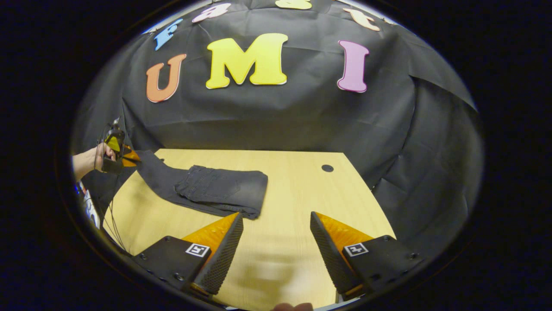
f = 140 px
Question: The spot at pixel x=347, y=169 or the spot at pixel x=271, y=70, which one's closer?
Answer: the spot at pixel x=271, y=70

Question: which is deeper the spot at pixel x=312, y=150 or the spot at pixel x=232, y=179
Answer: the spot at pixel x=312, y=150

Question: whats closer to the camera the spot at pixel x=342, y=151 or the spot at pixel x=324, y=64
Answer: the spot at pixel x=324, y=64

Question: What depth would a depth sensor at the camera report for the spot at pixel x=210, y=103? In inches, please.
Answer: approx. 21.8 inches

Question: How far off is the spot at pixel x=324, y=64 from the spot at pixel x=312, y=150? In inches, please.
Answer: approx. 19.4 inches

